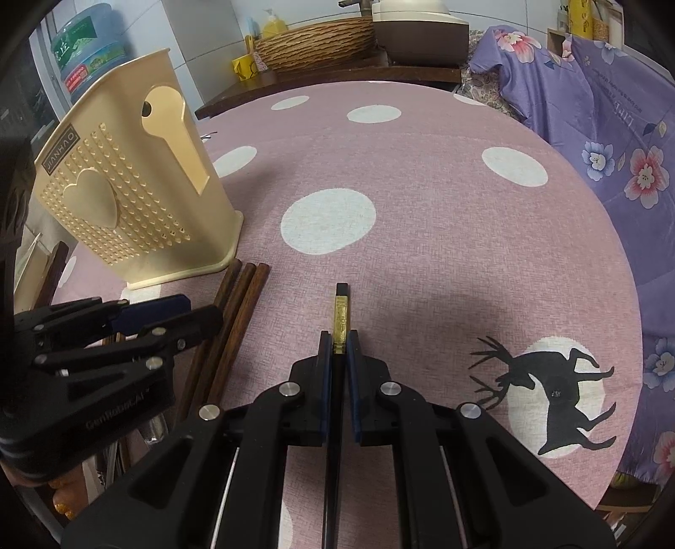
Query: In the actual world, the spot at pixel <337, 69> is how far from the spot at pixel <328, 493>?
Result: The distance is about 753 millimeters.
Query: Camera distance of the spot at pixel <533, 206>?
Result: Approximately 158 millimeters.
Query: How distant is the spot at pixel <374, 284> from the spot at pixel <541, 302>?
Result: Just about 104 millimeters.
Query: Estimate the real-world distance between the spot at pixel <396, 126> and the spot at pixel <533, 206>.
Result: Close to 175 millimeters.
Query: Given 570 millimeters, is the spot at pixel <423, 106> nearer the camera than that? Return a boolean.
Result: true
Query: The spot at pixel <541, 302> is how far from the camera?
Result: Approximately 118 millimeters.
